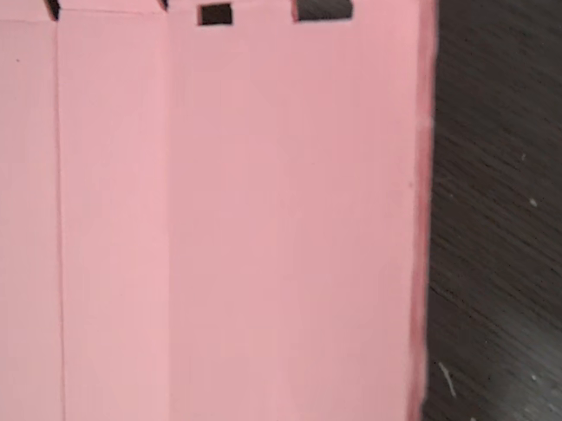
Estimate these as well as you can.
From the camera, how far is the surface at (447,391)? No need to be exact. about 15 cm
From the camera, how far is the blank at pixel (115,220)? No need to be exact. about 18 cm
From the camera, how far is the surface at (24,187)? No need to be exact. about 20 cm
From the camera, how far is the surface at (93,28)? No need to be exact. about 17 cm
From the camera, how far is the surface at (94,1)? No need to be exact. about 17 cm
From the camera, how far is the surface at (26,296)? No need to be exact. about 20 cm
